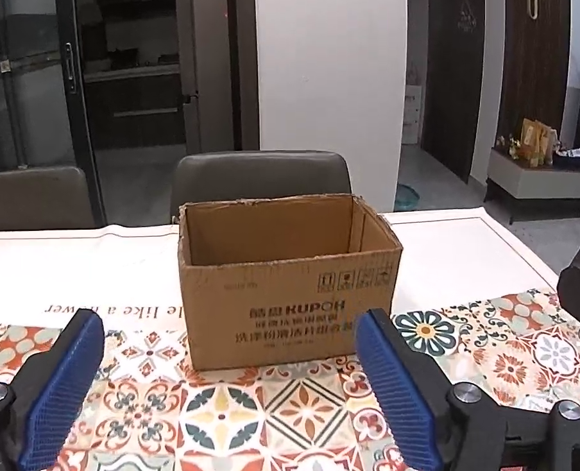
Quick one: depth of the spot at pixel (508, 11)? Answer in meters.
Roughly 2.025 meters
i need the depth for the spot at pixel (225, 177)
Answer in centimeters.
Roughly 80.1 centimeters
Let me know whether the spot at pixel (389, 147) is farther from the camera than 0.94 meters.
Yes
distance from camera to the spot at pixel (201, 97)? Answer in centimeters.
Roughly 162.6 centimeters
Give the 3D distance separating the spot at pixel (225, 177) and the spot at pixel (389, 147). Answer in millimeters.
Roughly 1001 millimeters
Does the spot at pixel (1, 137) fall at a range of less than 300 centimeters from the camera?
Yes
